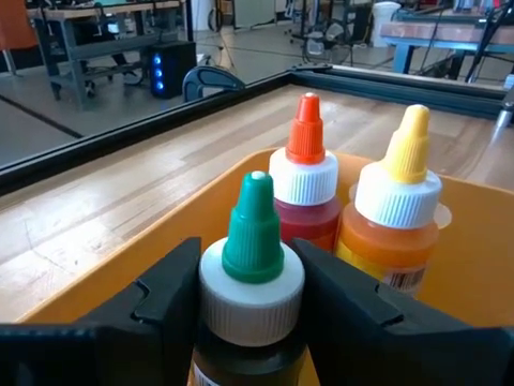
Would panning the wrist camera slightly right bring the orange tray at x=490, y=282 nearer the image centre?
yes
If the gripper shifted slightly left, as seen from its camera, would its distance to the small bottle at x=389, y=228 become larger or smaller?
larger
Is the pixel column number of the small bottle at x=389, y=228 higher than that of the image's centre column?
yes
